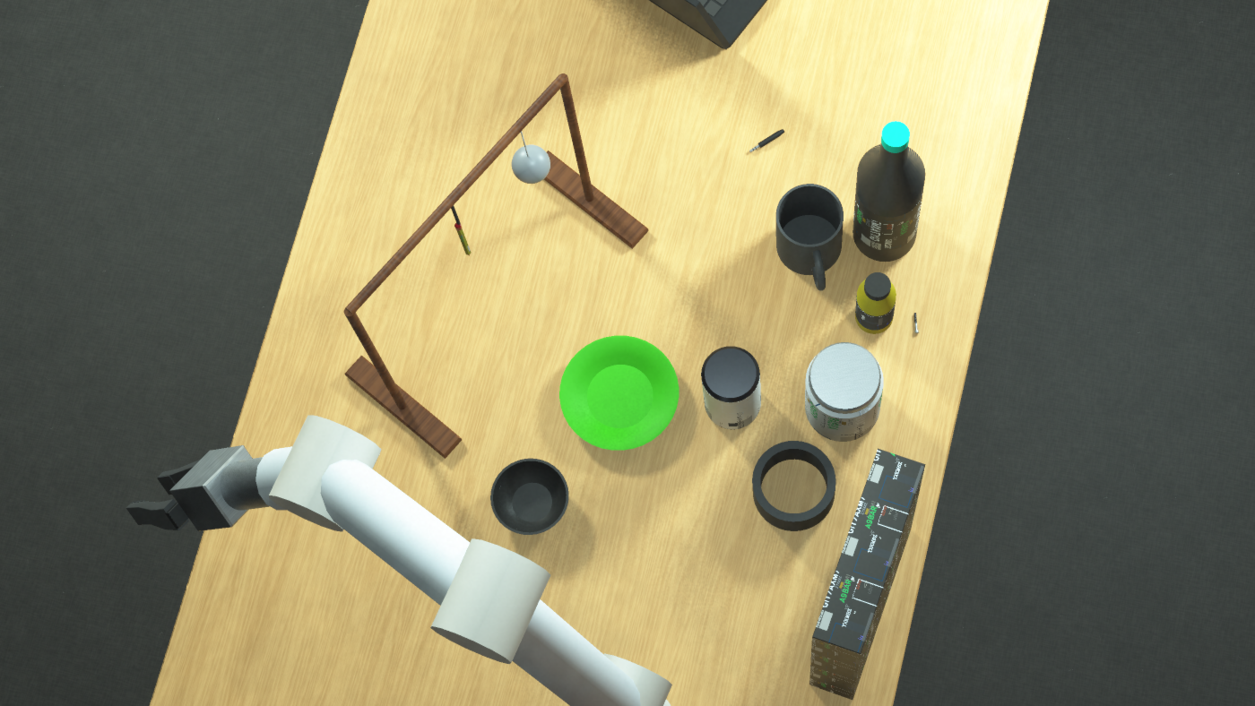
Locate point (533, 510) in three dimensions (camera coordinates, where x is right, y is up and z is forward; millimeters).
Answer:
(-109, -182, 2711)

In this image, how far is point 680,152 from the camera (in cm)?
283.6

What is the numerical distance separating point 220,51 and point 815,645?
1666 millimetres

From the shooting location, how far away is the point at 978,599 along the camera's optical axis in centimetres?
329.0

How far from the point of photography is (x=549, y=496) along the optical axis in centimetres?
271.4

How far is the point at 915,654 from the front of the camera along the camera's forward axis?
3273mm

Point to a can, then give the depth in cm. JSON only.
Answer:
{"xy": [731, 387], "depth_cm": 261.6}

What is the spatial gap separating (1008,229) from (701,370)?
97.2cm

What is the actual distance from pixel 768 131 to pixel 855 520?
0.63 m

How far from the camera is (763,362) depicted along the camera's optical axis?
9.023 feet

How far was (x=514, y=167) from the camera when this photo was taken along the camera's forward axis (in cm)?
255.9

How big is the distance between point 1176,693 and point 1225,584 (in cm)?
17.0

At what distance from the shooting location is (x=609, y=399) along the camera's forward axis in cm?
274.5

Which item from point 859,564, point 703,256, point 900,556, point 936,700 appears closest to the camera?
point 859,564

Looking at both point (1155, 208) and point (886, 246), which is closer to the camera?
point (886, 246)

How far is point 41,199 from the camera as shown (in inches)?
140.40

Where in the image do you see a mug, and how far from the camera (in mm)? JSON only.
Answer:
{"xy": [809, 230], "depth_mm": 2791}

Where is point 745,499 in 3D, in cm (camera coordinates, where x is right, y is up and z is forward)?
(13.6, -16.9, 270.2)
